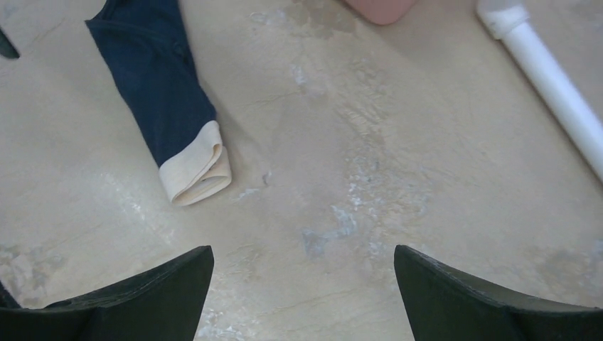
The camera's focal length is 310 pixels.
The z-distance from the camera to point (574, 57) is 33 cm.
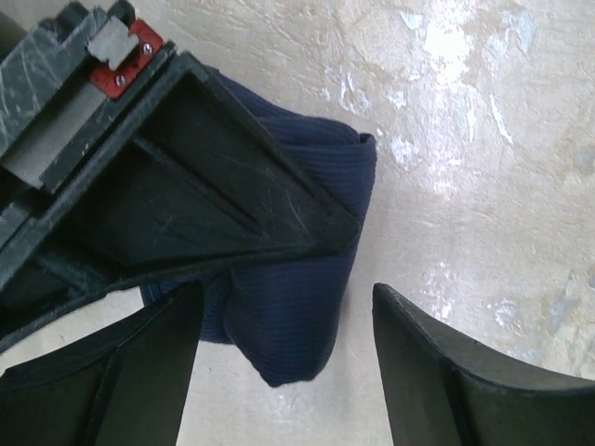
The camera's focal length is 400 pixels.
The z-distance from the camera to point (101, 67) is 9 cm.
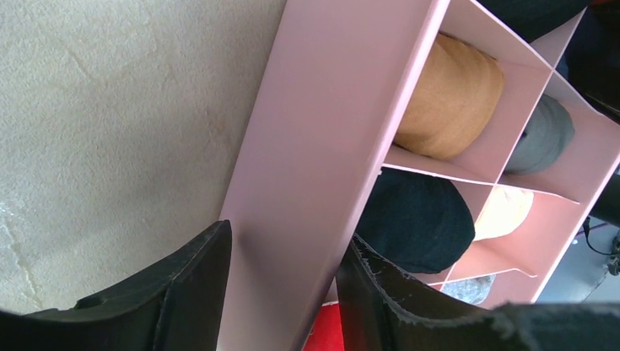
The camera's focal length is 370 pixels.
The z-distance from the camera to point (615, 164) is 25 cm.
